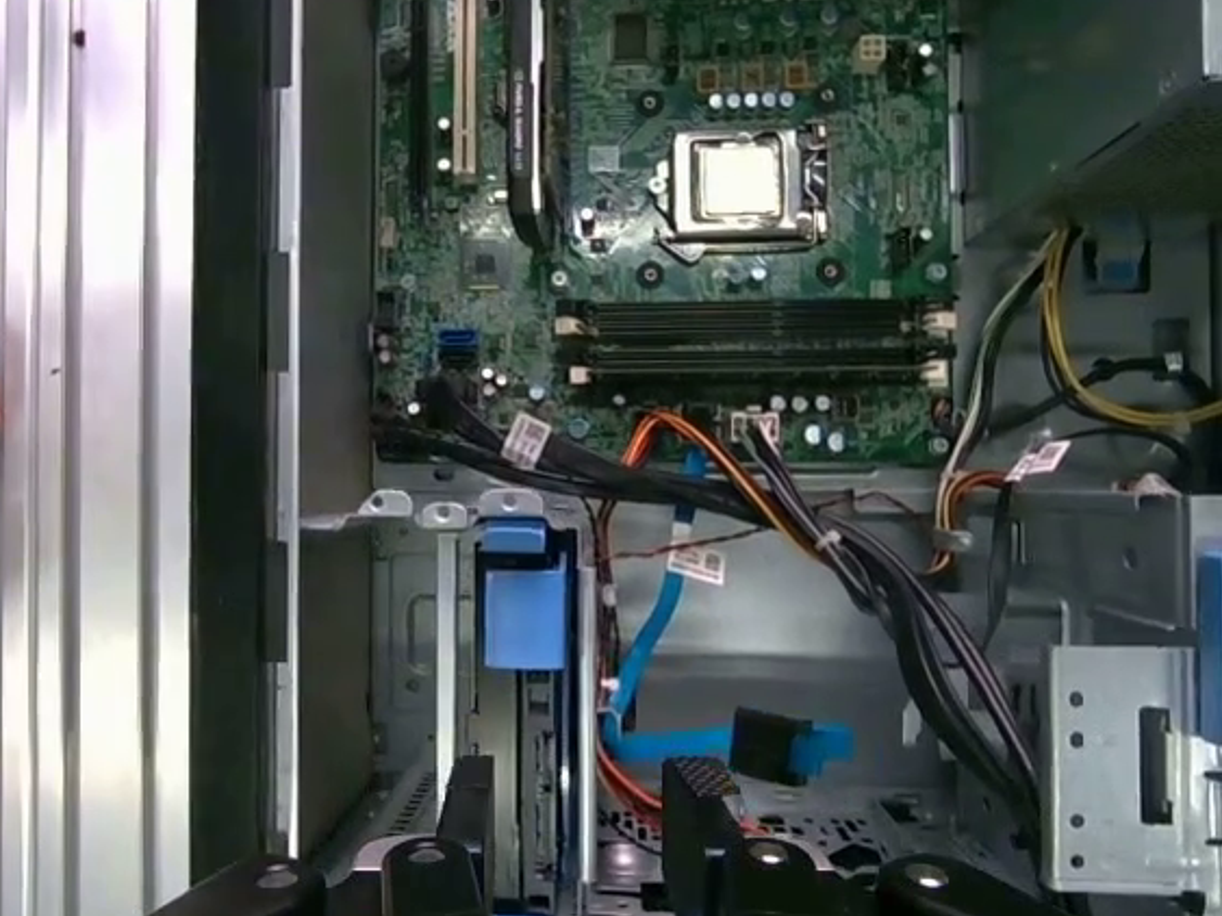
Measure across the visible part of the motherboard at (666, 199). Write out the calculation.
Real span ~ 24.7 cm
Endpoints: (376, 199), (951, 199)
Span in pixels = 951 - 376 = 575 px
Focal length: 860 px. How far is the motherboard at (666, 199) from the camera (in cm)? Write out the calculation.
Distance from the camera = focal length * real span / span in pixels = 860 * 24.7 / 575 = 36.9 cm
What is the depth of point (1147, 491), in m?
0.225
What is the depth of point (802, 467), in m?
0.367
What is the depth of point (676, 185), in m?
0.365
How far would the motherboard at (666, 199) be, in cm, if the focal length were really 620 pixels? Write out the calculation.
Distance from the camera = focal length * real span / span in pixels = 620 * 24.7 / 575 = 26.6 cm
